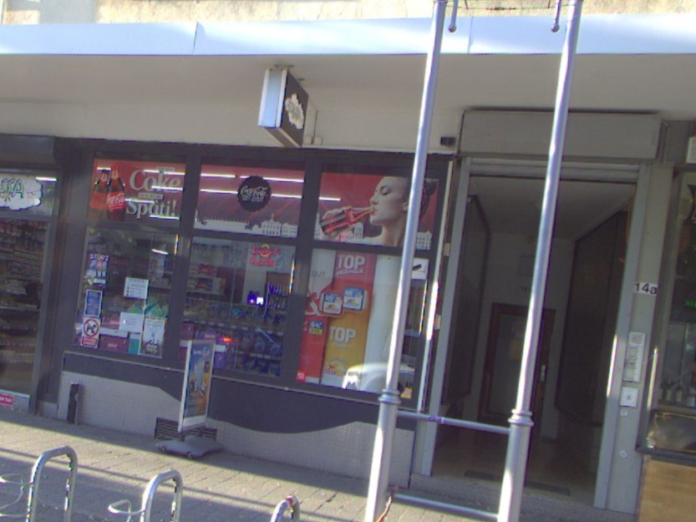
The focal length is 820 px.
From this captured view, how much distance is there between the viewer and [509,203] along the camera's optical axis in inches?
430

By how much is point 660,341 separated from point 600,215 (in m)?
3.42

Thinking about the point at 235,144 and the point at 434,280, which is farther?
the point at 235,144

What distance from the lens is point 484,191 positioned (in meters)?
10.4

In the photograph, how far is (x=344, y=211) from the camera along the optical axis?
8.85 m

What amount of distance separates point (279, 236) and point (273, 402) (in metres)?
1.72

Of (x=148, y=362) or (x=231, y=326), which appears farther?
(x=231, y=326)

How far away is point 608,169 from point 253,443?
431cm

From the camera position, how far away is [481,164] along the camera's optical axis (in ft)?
28.3

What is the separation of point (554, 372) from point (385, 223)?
605 centimetres

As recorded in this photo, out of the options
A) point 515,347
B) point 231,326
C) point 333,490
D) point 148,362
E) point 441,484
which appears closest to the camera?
point 333,490

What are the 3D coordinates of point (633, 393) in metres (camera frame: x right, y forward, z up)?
(2.54, 8.14, -1.19)

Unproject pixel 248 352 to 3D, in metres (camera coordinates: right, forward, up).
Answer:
(-1.24, 10.16, -1.09)

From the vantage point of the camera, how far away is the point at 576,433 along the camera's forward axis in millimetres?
11986

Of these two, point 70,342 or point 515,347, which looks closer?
point 70,342

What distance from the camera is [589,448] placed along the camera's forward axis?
10845 millimetres

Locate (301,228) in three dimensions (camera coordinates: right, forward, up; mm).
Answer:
(-522, 8884, 335)

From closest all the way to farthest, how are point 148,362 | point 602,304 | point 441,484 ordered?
point 441,484, point 148,362, point 602,304

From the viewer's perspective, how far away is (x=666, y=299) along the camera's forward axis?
8079 millimetres

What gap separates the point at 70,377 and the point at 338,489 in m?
3.56

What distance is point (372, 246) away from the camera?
28.7ft

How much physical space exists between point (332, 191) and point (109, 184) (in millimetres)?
2646

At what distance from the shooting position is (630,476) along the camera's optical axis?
318 inches
